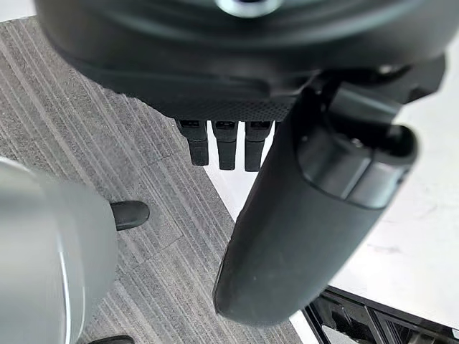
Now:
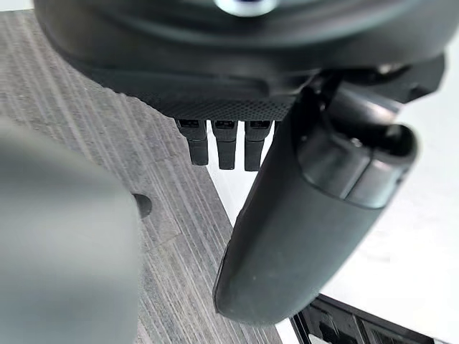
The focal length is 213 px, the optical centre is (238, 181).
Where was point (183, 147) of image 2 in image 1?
[176, 148]
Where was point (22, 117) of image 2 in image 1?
[7, 135]
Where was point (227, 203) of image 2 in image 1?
[229, 203]
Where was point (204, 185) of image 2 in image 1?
[202, 185]
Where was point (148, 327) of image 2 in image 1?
[159, 332]
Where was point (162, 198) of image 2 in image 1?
[159, 202]
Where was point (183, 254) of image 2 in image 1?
[187, 256]
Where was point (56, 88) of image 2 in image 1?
[37, 101]
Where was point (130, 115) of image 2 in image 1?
[117, 121]
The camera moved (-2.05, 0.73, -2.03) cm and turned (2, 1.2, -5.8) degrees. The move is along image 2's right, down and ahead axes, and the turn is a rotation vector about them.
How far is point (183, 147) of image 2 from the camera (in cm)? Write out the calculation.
In image 1: (176, 148)
Lens distortion: small
With the camera's turn undone = (176, 148) rotated by (-2, -1.2, 5.8) degrees = (175, 149)
Parallax in x = 175 - 183 = -8 px, too small to triangulate
Depth by eye ≈ 65.7 cm
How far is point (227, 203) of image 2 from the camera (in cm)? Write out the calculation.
In image 1: (229, 203)
Lens distortion: small
With the camera's turn undone = (229, 203) rotated by (-2, -1.2, 5.8) degrees = (222, 209)
Parallax in y = 209 - 203 = 6 px, too small to triangulate
Depth by eye ≈ 66.6 cm
